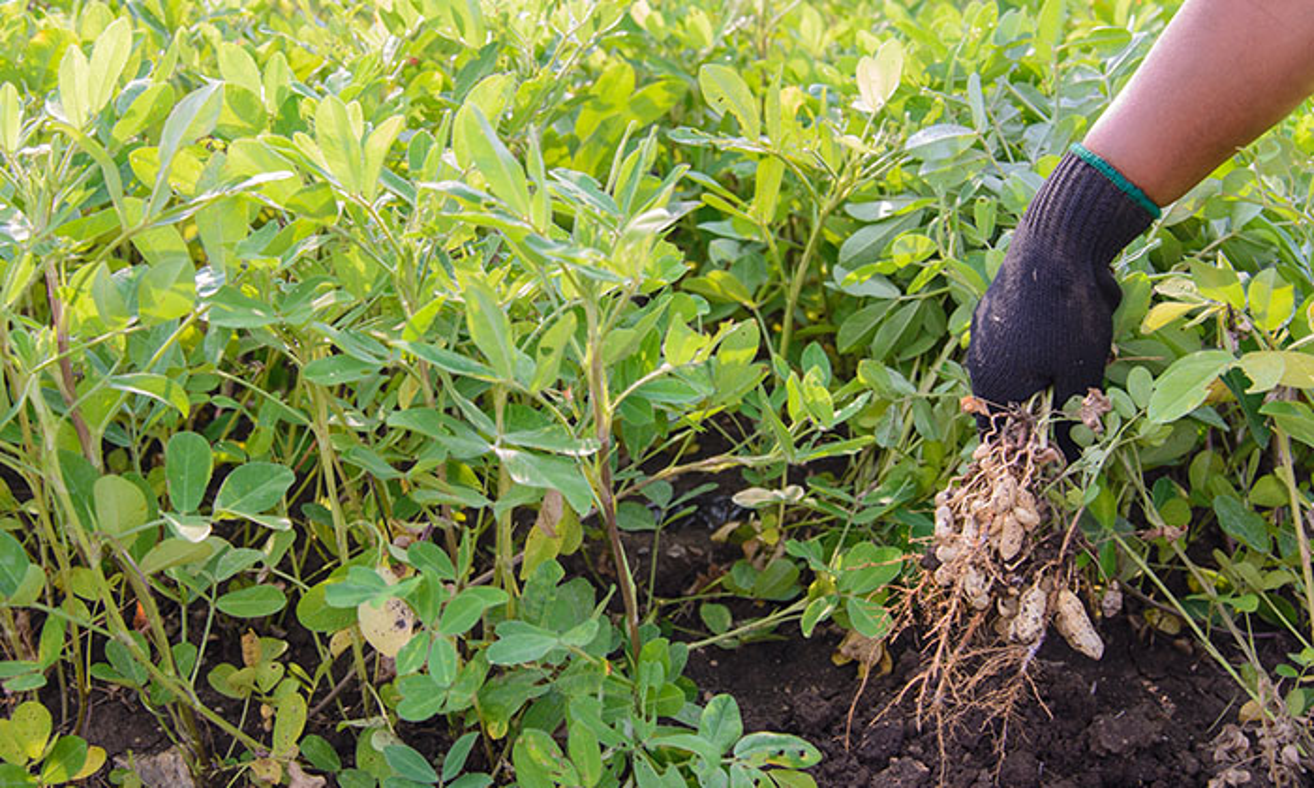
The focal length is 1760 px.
The plant stem near (607,473) is at a depth of 93.8 centimetres.
The black knitted glove is at a depth of 104.6 centimetres.
The uprooted peanut plant is at a depth of 100.8 centimetres.
The surface at (1091,212) is at a depth of 103.3 centimetres.
The surface at (430,280) is at a depth of 92.8 centimetres.
